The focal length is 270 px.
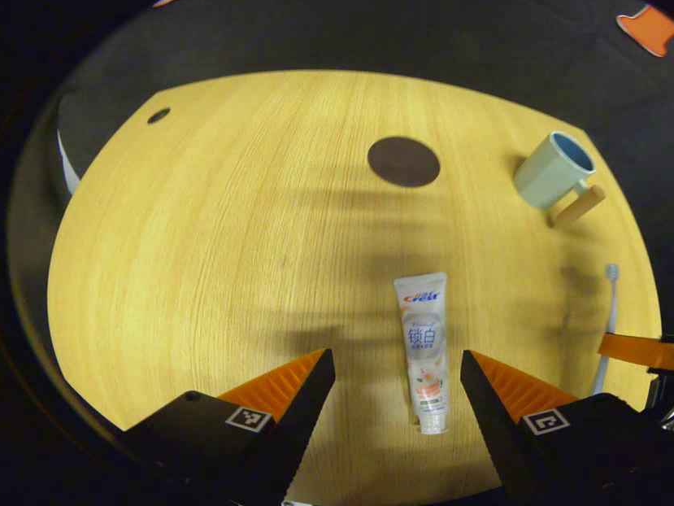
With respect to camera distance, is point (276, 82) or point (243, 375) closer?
point (243, 375)

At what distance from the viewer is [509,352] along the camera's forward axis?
0.674 ft

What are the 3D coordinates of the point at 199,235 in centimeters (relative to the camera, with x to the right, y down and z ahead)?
(-15.3, -1.9, 25.8)

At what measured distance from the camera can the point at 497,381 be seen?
0.093 m

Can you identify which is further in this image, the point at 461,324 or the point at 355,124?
the point at 355,124

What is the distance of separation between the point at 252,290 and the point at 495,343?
0.245 metres

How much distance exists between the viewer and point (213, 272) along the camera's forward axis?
0.794ft

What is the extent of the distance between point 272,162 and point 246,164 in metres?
0.034

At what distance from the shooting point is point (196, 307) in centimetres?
22.7

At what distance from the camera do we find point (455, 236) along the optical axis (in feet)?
0.860

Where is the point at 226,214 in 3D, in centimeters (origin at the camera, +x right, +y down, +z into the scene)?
(-12.5, -4.6, 26.9)

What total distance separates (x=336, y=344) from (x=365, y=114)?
0.360 meters

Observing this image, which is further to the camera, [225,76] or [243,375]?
[225,76]

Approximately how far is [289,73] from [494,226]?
509mm

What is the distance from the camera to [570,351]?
0.197 metres

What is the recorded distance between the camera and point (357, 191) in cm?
28.3

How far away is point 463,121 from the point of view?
0.358 m

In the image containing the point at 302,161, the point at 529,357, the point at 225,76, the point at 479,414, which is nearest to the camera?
the point at 479,414

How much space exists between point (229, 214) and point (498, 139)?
1.422 ft

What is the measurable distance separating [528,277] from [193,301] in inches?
14.35

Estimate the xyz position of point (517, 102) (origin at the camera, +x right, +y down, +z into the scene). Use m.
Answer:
(0.410, -0.425, 0.416)

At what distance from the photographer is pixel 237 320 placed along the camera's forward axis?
0.224 meters

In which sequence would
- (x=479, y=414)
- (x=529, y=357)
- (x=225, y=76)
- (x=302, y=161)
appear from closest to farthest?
(x=479, y=414) → (x=529, y=357) → (x=302, y=161) → (x=225, y=76)
